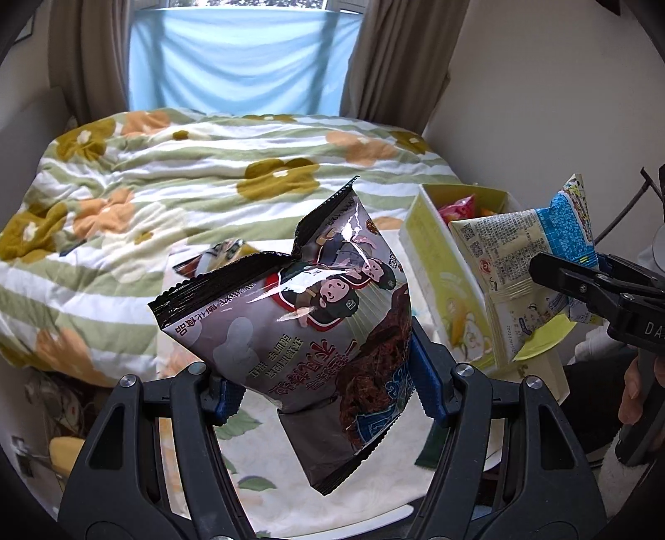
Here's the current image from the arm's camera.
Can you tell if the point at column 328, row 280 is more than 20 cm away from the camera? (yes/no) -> No.
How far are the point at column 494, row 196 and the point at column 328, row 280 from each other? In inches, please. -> About 20.1 in.
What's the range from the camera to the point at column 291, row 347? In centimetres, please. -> 7.6 cm.
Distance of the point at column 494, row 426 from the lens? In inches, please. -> I'd estimate 10.3 in.
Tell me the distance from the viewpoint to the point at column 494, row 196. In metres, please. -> About 0.447 m.
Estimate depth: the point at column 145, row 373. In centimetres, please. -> Estimated at 40.9 cm.
